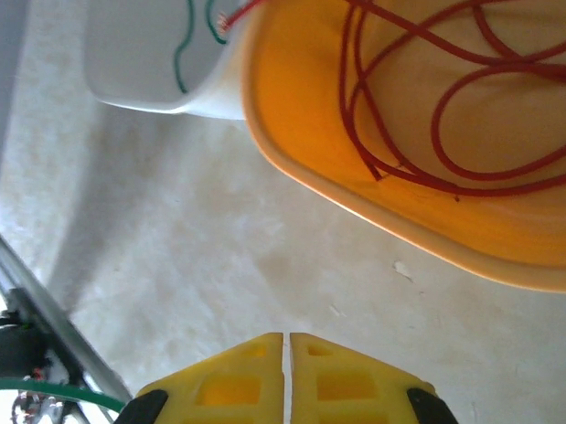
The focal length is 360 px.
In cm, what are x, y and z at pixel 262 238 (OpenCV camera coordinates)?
(-1.3, 1.7, 22.7)

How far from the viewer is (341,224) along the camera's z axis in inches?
7.67

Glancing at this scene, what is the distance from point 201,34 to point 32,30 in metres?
0.381

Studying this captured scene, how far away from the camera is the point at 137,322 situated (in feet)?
0.994

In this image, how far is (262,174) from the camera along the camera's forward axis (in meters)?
0.230

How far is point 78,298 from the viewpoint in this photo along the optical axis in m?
0.369

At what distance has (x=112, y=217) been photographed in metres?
0.336

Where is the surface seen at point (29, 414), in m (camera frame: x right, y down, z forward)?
(-0.294, 0.235, 0.409)

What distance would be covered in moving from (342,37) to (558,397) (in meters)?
0.181

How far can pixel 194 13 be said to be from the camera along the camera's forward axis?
27.7cm

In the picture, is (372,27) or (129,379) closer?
(372,27)

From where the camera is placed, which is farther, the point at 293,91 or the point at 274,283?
the point at 274,283

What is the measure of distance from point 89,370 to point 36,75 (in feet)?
1.280

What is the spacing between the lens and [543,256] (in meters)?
0.103

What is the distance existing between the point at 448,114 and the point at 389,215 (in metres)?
0.079

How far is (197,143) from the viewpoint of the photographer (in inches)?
10.65

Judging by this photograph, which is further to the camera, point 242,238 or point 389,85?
point 242,238
